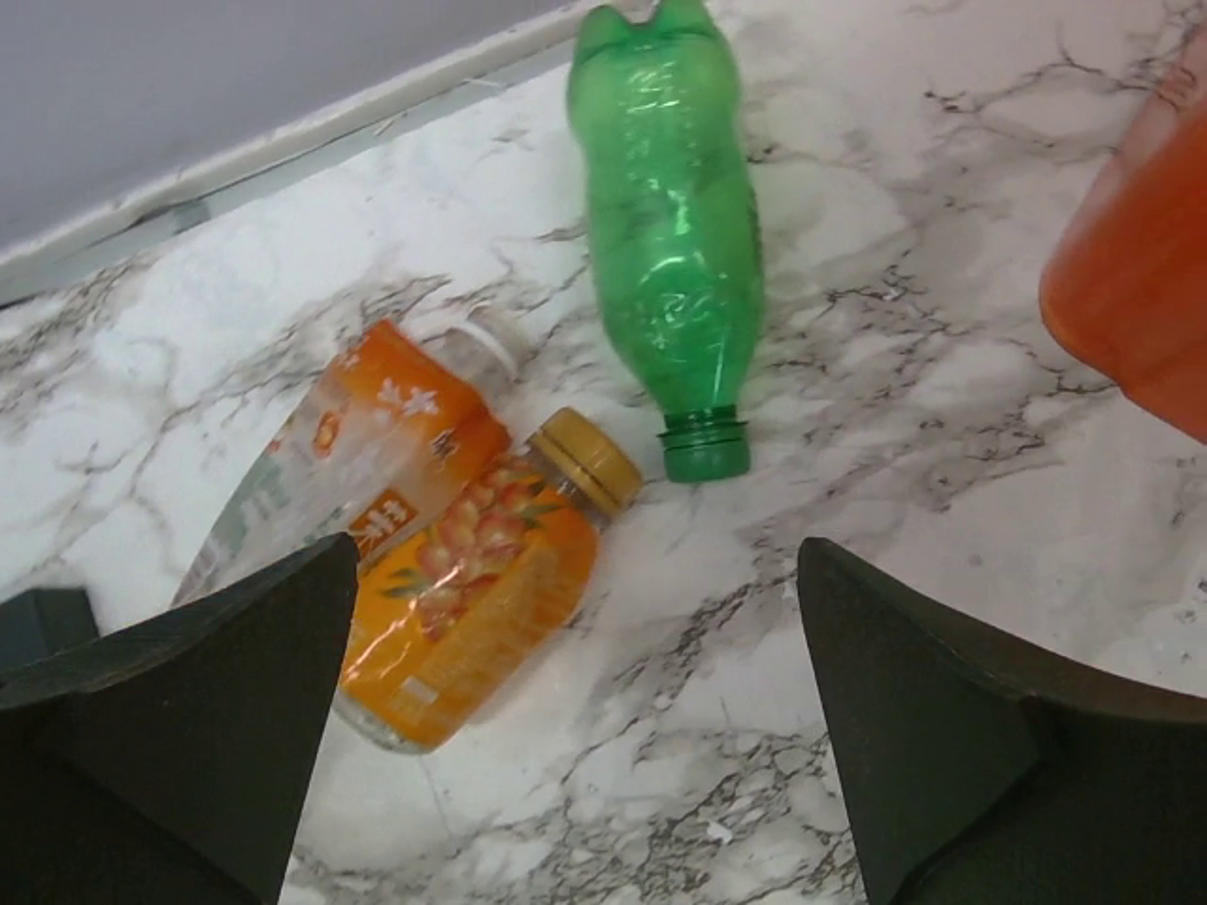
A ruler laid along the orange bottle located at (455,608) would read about 115 millimeters.
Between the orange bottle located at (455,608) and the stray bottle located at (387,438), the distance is 60 millimeters.
